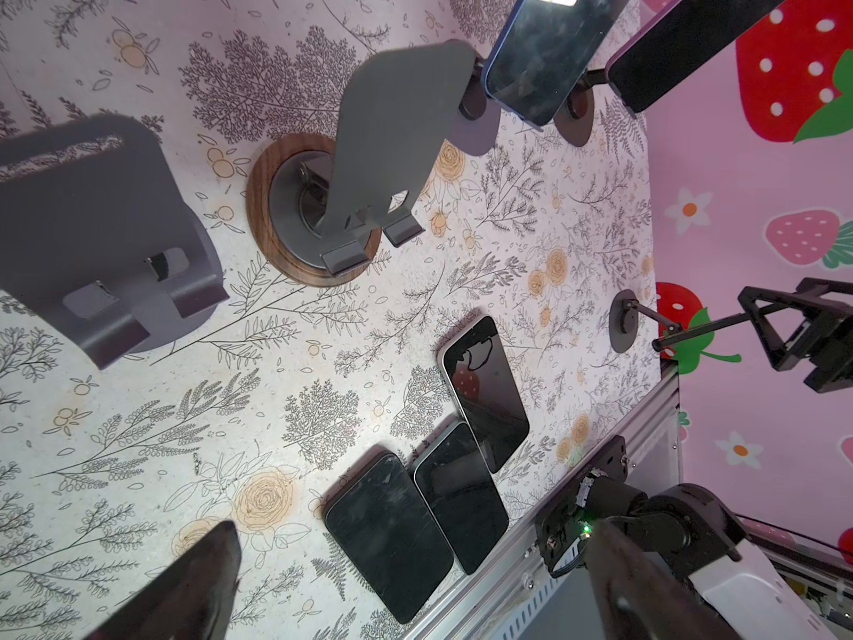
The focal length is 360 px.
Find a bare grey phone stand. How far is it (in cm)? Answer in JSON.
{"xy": [329, 212], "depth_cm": 16.6}
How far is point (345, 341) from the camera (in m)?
0.269
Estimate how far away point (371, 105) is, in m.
0.131
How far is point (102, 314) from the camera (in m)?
0.145
